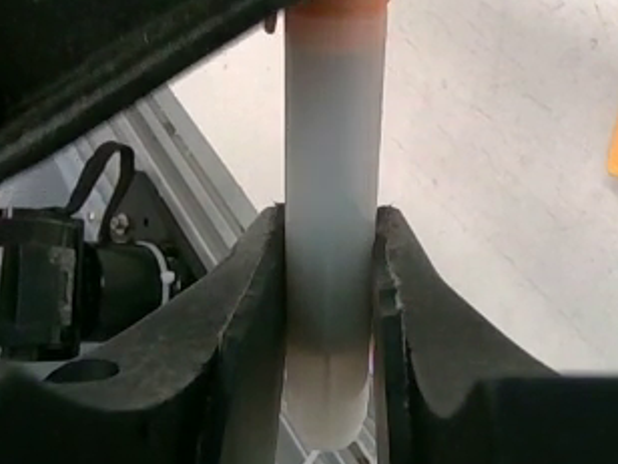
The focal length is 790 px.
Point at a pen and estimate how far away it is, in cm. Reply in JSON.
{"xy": [332, 131], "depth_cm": 11.0}
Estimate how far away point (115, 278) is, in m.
0.466
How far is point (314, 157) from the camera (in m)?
0.112
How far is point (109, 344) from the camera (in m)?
0.085
